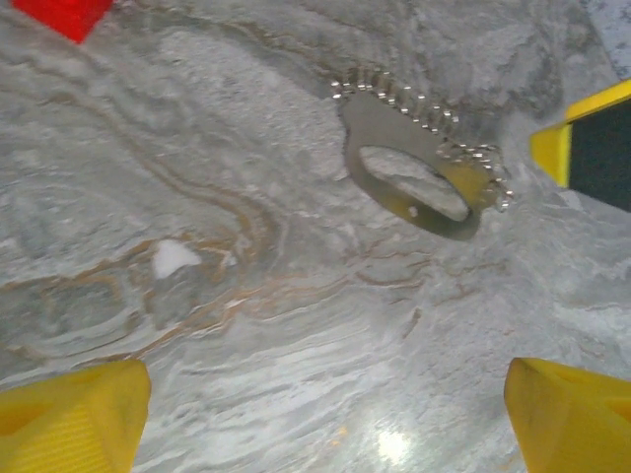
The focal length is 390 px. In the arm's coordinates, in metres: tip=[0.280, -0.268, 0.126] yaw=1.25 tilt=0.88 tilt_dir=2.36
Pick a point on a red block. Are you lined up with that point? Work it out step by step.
Red block: at (73, 19)
Going straight down, the gripper lands at: (219, 373)
Error right in the image ≈ -0.086 m
Error up in the image ≈ 0.158 m
Image right, in the arm's axes = (cos(yaw), sin(yaw)) = (cos(1.25), sin(1.25)) = (0.315, 0.949)
Image up, in the arm's axes = (-sin(yaw), cos(yaw)) = (-0.949, 0.315)
Move = error right × image right + error up × image up = -0.086 × (0.315, 0.949) + 0.158 × (-0.949, 0.315) = (-0.177, -0.032) m
Goal = tip + move = (0.280, -0.268) + (-0.177, -0.032) = (0.103, -0.300) m
Length of the move = √((-0.177)² + (-0.032)²) = 0.180 m
Lined up (within 0.02 m)? 0.180 ≥ 0.02, so no
